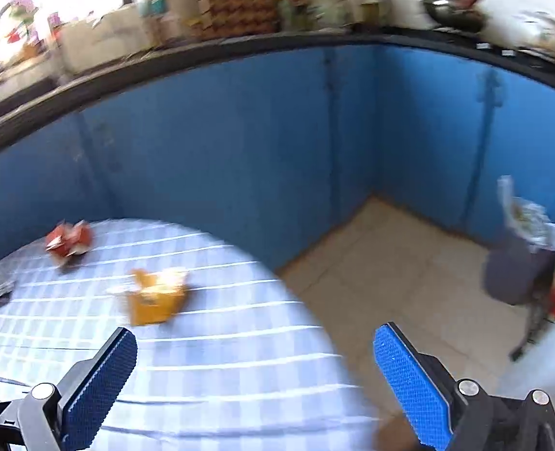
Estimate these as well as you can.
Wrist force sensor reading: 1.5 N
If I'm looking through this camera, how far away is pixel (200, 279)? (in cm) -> roughly 26.2 cm
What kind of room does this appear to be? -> It looks like a kitchen with blue cabinets and a tiled floor.
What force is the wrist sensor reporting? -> 1.5 N
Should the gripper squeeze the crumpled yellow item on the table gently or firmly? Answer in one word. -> Gently
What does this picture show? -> A blurry view past two blue-padded gripper fingers shows a cloth-covered table with a few small crumpled items on it, in a room with blue cabinets.
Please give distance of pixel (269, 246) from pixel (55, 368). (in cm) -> roughly 79.0 cm
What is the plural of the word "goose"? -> Geese
